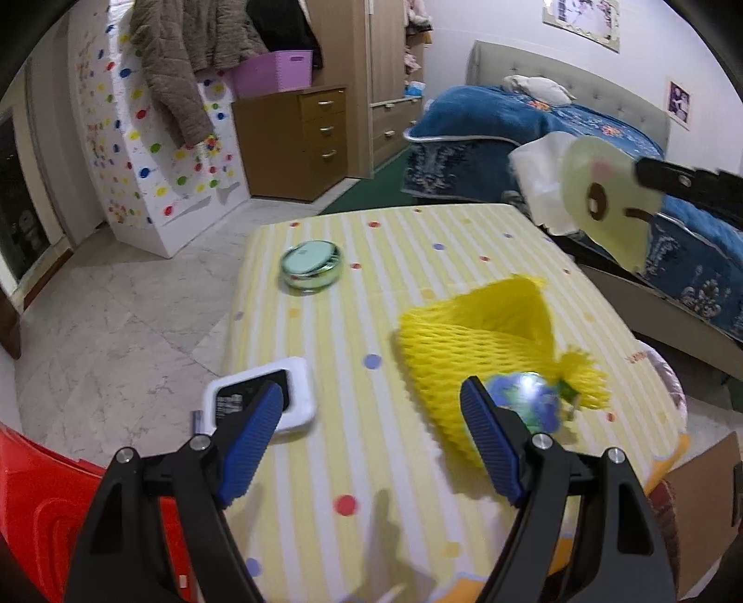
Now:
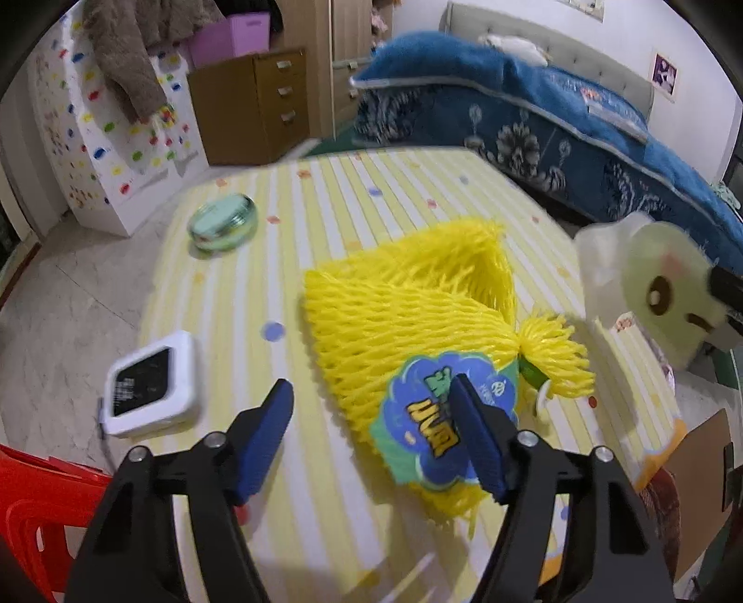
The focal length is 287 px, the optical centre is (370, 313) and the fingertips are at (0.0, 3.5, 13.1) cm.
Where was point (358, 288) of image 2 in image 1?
[443, 330]
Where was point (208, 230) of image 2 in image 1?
[303, 271]
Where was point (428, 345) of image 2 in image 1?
[498, 371]
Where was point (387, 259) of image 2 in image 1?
[461, 307]
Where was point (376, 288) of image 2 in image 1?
[456, 330]
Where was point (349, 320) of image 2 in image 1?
[440, 353]
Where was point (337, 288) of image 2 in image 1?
[427, 329]
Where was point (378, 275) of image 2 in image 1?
[455, 320]
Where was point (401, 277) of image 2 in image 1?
[473, 322]
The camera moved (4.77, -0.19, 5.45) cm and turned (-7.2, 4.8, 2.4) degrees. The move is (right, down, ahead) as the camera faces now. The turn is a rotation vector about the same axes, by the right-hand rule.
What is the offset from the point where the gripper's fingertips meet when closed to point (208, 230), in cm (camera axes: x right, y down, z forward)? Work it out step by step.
Match in image 1: (303, 271)
Lens distortion: too large to triangulate
Estimated depth: about 21.4 cm
Right of the camera: about -14.2 cm
Down from the camera: about -7.2 cm
Offset = (right, down, depth) - fingertips = (-14.2, -7.2, 21.4) - (0.0, 3.5, 13.1) = (-14.2, -10.7, 8.3) cm
Would closing now pinch that exact spot? no
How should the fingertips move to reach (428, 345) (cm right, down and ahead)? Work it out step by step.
Match in image 1: (498, 371)
Lens distortion: too large to triangulate
Estimated depth: about 14.0 cm
Right of the camera = (x - centre x) * depth / focal length = (428 - 370) * 14.0 / 287 = 2.8 cm
Down from the camera = (y - centre y) * depth / focal length = (345 - 313) * 14.0 / 287 = 1.6 cm
Offset = (right, down, depth) - fingertips = (2.8, 1.6, 14.0) - (0.0, 3.5, 13.1) = (2.8, -1.9, 0.9) cm
Would closing now pinch that exact spot? maybe
